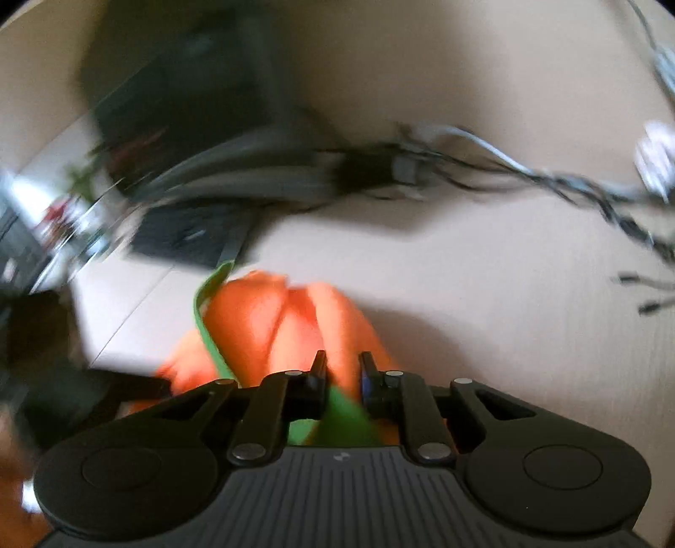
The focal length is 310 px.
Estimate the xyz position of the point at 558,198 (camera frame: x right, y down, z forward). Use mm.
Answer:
(220, -96, 252)

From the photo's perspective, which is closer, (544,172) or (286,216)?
(544,172)

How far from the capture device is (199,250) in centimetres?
41.0

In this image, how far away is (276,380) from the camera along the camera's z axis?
9.4 cm

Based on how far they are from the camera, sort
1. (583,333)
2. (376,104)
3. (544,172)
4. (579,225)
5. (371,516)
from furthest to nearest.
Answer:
(376,104), (544,172), (579,225), (583,333), (371,516)

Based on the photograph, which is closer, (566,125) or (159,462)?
(159,462)

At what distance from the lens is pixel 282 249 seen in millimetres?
364

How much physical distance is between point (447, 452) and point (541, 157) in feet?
1.218

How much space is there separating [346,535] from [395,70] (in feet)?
1.424

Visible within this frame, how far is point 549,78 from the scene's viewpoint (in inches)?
8.91

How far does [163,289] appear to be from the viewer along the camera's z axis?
419mm

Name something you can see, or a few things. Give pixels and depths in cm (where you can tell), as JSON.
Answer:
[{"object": "dark monitor", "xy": [182, 93]}, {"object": "orange fleece pumpkin costume", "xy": [279, 321]}, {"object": "black keyboard", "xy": [186, 236], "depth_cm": 43.3}]

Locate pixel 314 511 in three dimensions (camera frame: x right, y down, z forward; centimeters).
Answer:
(-0.4, 3.6, 4.2)

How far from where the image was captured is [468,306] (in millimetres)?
233

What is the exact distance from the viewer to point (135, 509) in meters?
0.035

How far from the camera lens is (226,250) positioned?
38.8cm

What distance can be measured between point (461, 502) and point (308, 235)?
0.338 m

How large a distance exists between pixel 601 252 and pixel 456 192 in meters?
0.165
